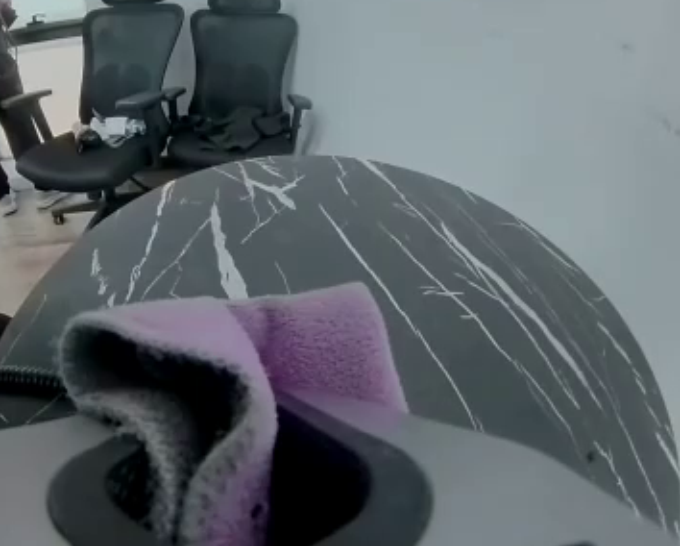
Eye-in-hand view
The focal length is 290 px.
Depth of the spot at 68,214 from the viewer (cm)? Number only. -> 103.3
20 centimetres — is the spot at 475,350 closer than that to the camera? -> no
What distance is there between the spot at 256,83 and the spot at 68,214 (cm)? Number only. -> 120.1
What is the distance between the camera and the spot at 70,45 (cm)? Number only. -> 85.9
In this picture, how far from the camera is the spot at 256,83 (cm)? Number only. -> 117.8
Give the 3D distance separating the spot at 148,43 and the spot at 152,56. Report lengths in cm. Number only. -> 6.6
